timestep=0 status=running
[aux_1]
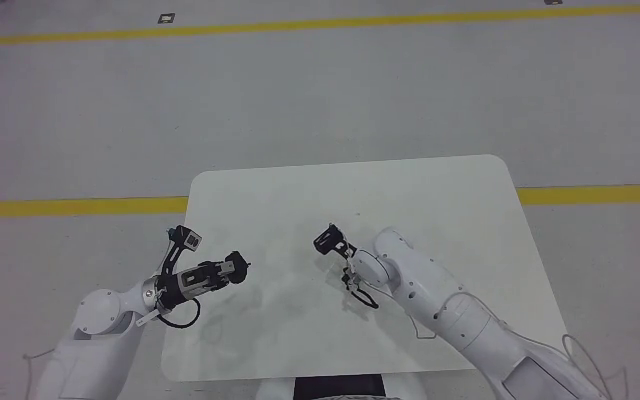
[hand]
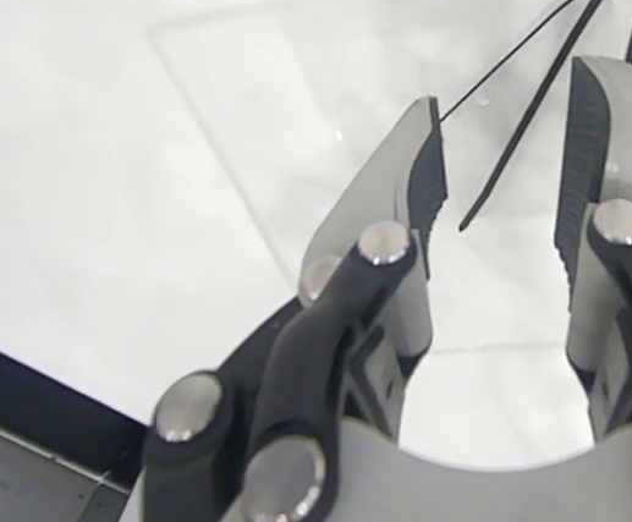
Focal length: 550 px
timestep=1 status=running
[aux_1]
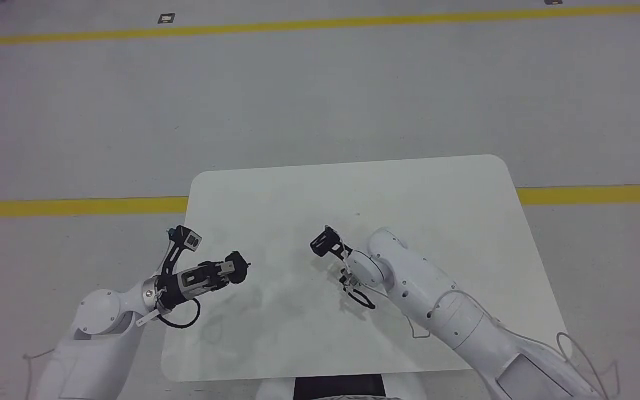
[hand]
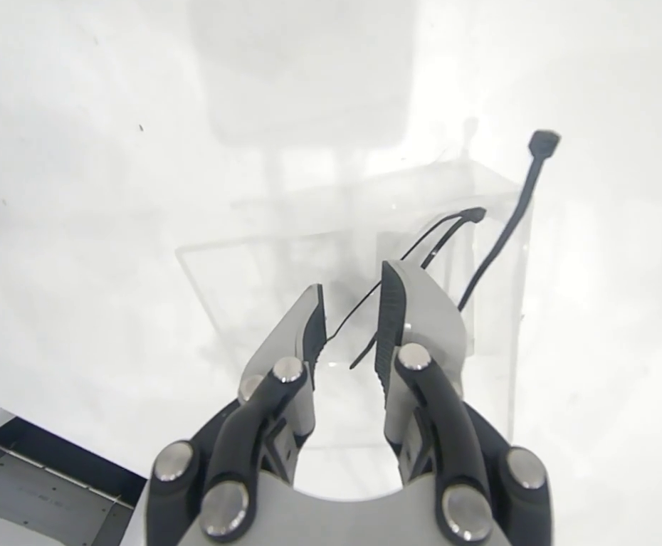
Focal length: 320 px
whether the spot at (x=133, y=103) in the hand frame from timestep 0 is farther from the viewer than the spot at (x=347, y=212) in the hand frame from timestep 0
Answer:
yes
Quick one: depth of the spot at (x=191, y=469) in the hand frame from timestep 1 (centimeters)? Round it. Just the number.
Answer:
7
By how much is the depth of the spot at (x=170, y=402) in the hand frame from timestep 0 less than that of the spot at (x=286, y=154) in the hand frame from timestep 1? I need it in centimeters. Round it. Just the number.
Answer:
3
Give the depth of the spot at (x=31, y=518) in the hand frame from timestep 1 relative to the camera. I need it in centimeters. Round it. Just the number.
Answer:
43
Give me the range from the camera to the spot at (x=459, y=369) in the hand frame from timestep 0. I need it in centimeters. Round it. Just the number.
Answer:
21
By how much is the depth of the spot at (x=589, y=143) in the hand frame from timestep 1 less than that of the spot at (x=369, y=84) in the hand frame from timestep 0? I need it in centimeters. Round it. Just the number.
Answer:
4
